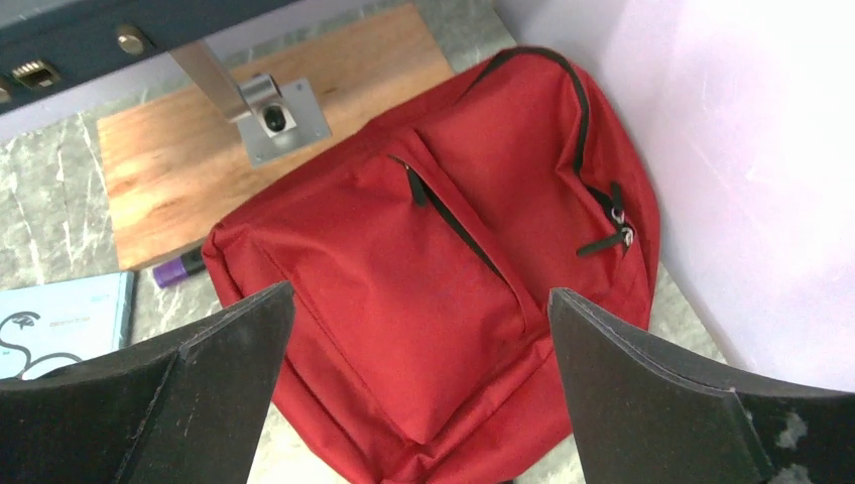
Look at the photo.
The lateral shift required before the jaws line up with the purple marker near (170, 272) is 28.0 centimetres left.
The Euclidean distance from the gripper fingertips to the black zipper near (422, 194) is 24.2 centimetres.
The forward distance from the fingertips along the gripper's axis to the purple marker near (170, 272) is 19.2 centimetres.
